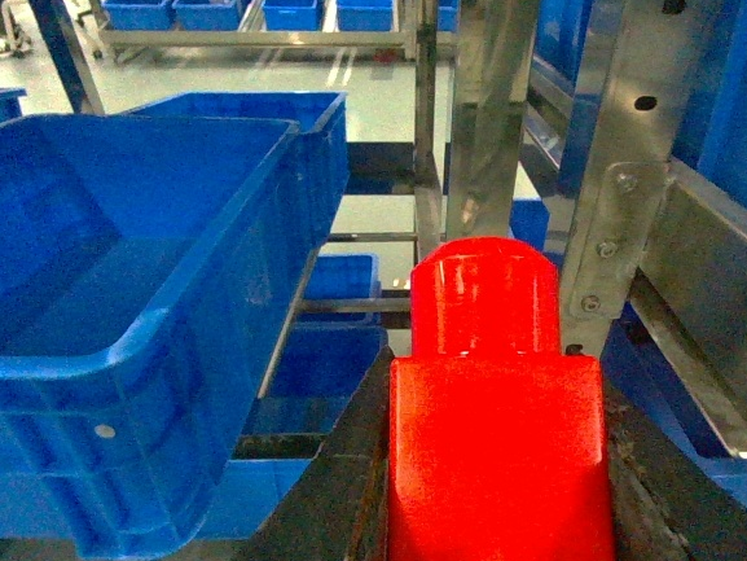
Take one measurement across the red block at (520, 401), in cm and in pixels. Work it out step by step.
Real size ≈ 3.2 cm
Edges: (390, 401), (602, 401)
Size in pixels = 602 − 390 = 212 px
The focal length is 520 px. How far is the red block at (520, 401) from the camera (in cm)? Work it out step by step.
Depth = focal length × real size ÷ size in pixels = 520 × 3.2 ÷ 212 = 7.8 cm
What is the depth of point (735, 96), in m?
0.288
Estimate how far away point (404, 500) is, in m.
0.074
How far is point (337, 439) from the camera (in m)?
0.074
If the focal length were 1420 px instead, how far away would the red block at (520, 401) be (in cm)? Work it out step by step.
Depth = focal length × real size ÷ size in pixels = 1420 × 3.2 ÷ 212 = 21.4 cm
